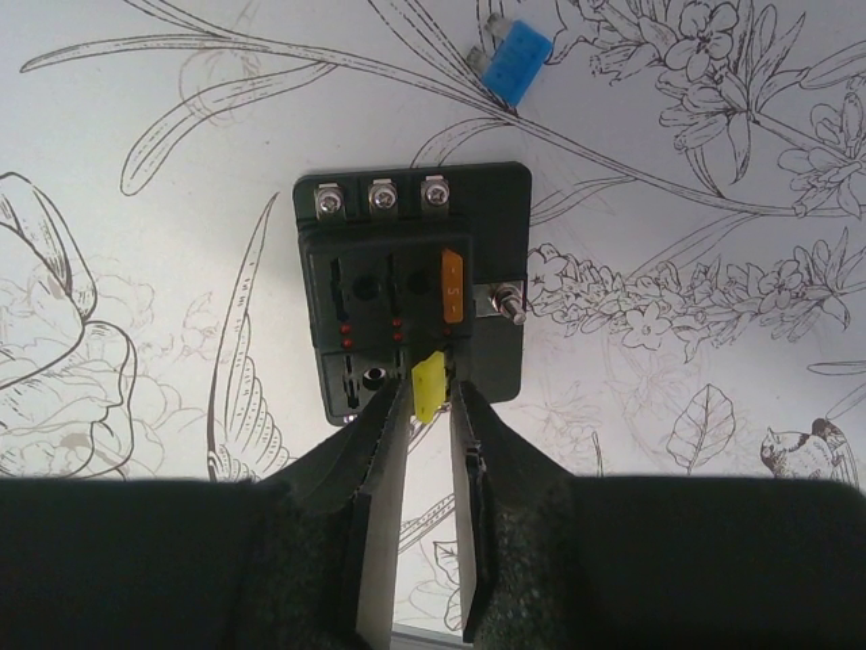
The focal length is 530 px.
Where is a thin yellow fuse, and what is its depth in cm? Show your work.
Pixel: (428, 375)
Edges: (427, 358), (432, 421)
Apparent size = sqrt((432 - 427)^2 + (421 - 358)^2) = 63 px
Real size ≈ 1.9 cm
Distance = focal length * real size / apparent size = 530 * 1.9 / 63 = 16.0 cm
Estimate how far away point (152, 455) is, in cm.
18.2
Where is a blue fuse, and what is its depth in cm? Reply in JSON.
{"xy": [509, 73], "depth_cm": 14.7}
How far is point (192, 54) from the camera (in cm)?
13.2
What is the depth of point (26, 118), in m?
0.13
